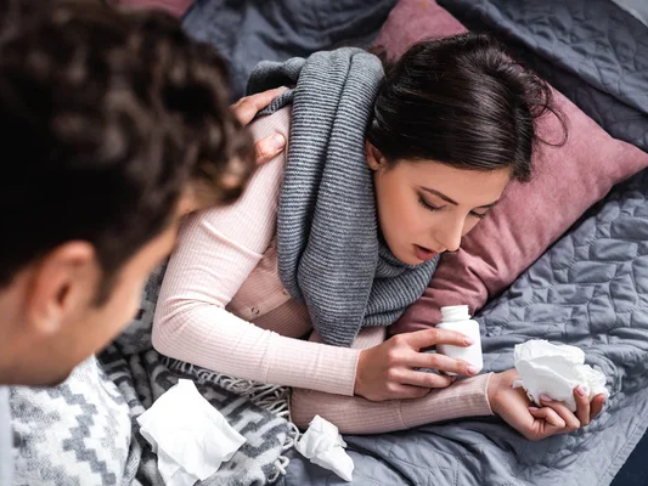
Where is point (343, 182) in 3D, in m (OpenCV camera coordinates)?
(0.03, -0.10, 1.23)

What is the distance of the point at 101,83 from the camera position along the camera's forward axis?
468 millimetres

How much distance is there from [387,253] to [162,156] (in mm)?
856

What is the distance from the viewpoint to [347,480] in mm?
1189

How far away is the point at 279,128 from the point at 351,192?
18 centimetres

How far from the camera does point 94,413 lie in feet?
3.68

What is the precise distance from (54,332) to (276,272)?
781 mm

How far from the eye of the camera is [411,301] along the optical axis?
1421 mm

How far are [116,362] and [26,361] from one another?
793 mm

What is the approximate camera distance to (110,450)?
110cm

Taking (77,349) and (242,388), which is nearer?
(77,349)

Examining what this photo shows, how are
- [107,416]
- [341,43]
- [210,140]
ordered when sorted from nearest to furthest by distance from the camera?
[210,140], [107,416], [341,43]

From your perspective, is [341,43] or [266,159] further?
[341,43]

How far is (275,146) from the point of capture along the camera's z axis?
1255 millimetres

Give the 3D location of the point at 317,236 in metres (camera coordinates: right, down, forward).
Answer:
(-0.01, -0.01, 1.25)

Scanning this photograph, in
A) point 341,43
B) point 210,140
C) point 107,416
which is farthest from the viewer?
point 341,43

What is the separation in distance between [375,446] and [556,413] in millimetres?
315

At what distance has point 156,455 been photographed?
121 cm

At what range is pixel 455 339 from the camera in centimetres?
117

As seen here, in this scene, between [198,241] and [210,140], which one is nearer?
[210,140]

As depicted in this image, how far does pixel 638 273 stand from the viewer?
4.53 feet

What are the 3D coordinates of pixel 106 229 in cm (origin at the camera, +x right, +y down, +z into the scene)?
(-15, -1, 50)

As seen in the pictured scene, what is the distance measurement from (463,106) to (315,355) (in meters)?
0.49
